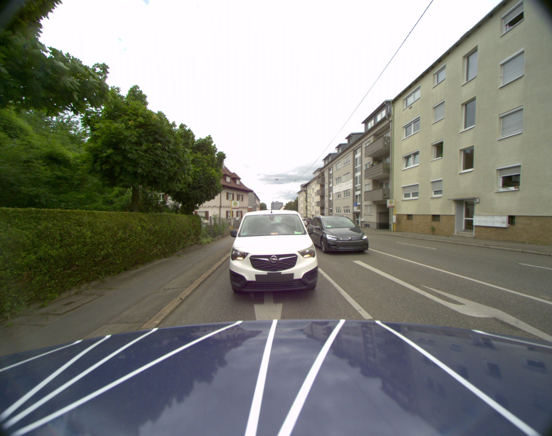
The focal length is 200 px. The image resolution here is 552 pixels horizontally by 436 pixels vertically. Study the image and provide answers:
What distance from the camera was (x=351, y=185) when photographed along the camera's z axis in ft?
103

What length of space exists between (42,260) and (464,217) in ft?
64.7

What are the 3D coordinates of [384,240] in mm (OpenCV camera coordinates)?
(7579, 1588, 13967)

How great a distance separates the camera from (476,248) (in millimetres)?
10357

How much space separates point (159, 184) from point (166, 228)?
6.09 ft

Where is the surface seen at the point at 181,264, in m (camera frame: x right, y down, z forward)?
(-3.28, 1.61, 6.86)

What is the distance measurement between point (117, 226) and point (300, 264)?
451cm

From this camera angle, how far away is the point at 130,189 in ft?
17.7

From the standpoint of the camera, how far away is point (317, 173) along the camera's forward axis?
56.2 metres

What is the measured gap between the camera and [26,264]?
2.99 meters

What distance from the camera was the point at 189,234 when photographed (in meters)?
9.15

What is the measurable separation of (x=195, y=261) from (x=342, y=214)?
31802 mm

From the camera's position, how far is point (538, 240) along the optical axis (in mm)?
9691

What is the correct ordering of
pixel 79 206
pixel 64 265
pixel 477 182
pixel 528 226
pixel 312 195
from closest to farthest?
pixel 64 265 → pixel 79 206 → pixel 528 226 → pixel 477 182 → pixel 312 195

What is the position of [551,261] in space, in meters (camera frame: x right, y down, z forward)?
(10.14, 1.60, 7.38)

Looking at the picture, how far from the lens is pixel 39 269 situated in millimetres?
3145

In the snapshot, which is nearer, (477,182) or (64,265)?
(64,265)

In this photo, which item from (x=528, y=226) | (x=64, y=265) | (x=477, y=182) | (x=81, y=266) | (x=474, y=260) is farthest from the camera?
(x=477, y=182)

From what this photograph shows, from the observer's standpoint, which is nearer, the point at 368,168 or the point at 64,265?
the point at 64,265

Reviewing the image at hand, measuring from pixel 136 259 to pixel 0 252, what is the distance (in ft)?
9.61

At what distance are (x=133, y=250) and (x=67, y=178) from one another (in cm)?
618

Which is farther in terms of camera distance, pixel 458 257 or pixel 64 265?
pixel 458 257

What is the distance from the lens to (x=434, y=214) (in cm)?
1568
